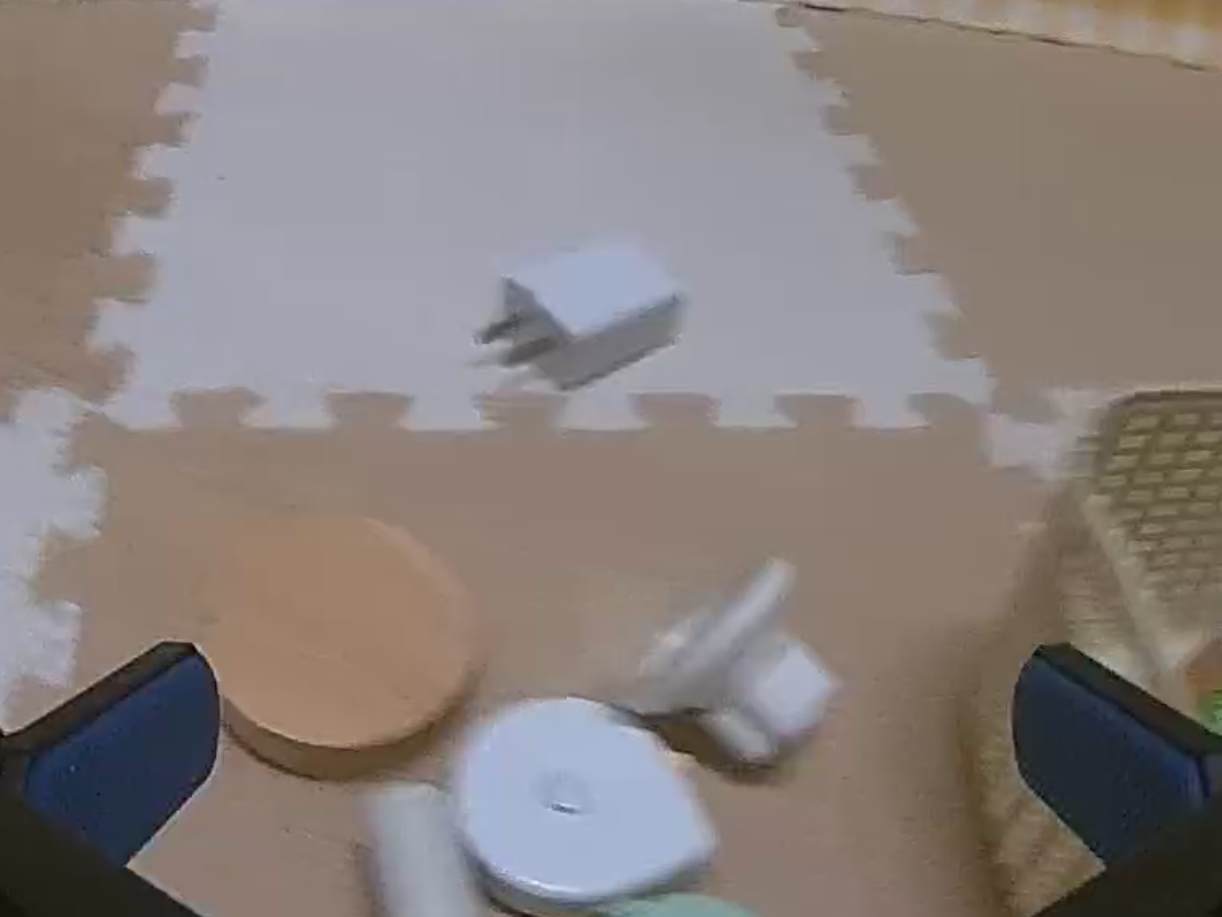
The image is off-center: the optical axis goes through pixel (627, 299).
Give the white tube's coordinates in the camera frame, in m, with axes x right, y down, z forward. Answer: [-0.038, 0.105, 0.233]
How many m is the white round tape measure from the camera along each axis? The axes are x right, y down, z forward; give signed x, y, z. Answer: [-0.007, 0.101, 0.254]
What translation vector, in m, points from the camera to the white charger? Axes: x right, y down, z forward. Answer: [-0.007, -0.019, 0.370]
